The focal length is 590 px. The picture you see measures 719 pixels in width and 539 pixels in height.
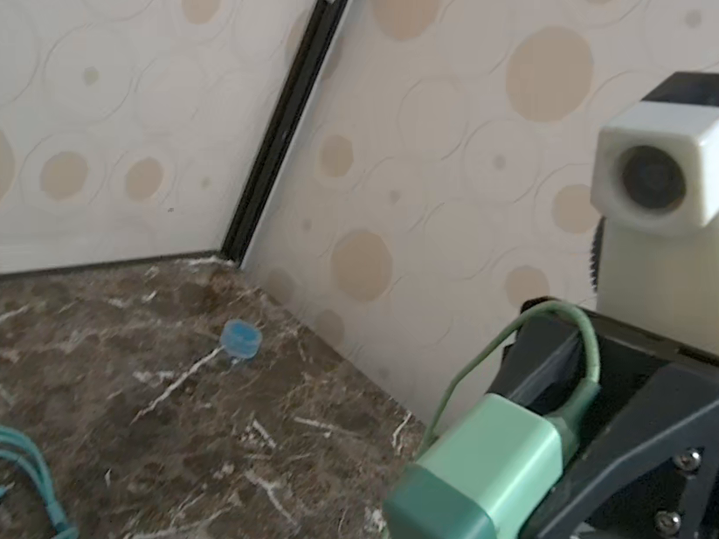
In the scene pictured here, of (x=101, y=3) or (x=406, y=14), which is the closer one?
(x=101, y=3)

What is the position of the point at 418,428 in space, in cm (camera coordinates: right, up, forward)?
(7.6, -19.7, 75.7)

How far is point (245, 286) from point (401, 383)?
270 millimetres

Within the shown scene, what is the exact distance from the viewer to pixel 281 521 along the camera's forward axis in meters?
0.52

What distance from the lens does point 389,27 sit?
2.754ft

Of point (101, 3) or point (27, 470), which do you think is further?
point (101, 3)

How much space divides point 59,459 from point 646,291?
0.46 metres

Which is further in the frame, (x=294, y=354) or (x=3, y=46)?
(x=294, y=354)

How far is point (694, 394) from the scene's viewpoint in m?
0.17

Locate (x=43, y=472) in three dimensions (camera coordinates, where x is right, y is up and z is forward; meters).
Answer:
(-0.243, -0.146, 0.440)

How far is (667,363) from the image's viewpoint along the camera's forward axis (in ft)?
0.60

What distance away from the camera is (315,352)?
2.629ft

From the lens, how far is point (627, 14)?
0.69 m

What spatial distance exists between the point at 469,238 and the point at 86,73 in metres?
0.50

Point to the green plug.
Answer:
[480, 511]

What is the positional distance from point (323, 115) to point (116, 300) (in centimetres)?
40.2

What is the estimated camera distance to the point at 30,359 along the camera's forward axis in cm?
54.6

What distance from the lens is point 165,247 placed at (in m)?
0.87
